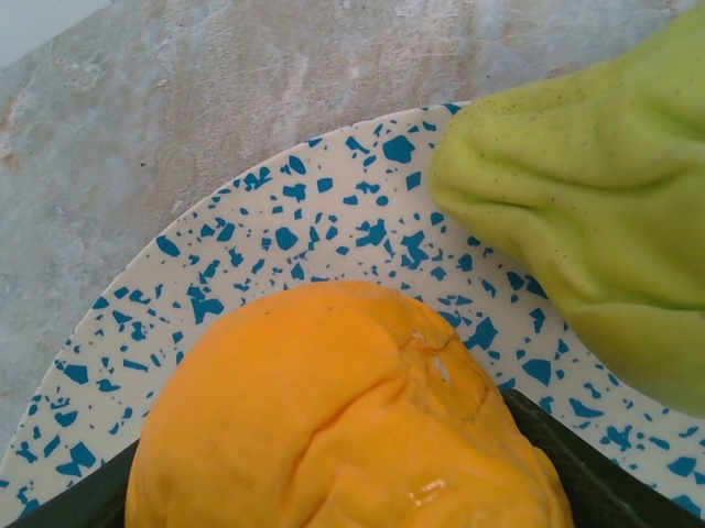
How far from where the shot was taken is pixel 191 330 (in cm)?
11.9

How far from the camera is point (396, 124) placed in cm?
11.4

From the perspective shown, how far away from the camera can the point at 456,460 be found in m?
0.055

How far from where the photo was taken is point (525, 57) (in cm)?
12.5

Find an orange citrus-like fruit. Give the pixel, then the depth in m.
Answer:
[343, 418], 0.050 m

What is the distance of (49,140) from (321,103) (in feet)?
0.341

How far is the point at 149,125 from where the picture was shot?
0.149 meters

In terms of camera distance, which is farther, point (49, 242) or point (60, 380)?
point (49, 242)

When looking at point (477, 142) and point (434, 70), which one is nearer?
point (477, 142)

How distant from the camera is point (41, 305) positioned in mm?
140

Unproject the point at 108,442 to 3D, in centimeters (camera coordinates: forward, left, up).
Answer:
(11.6, 6.6, -4.8)

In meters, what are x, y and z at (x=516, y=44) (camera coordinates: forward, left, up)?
(0.127, -0.049, 0.066)

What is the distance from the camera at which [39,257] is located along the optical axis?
0.145 m

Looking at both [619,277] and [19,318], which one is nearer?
[619,277]

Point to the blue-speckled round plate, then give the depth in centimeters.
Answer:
(332, 220), 11.7 centimeters

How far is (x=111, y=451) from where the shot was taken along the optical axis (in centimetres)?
11.5

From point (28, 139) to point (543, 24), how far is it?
0.598 ft

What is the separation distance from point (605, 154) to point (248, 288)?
8.9cm

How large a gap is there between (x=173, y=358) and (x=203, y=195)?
0.051 meters
